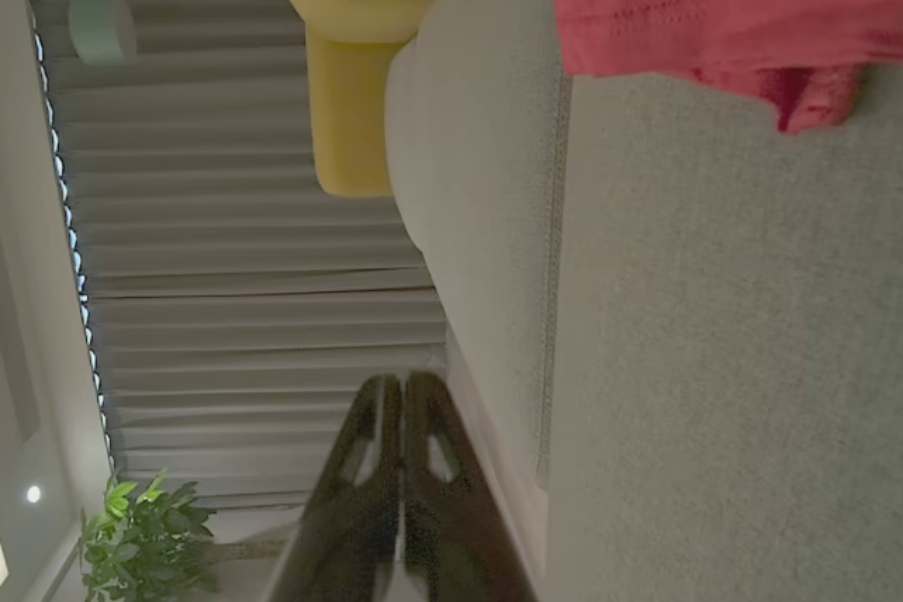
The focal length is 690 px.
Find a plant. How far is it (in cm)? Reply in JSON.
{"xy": [148, 539], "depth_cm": 334.3}
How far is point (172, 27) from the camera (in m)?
3.367
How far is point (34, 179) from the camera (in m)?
3.545
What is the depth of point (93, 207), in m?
3.652
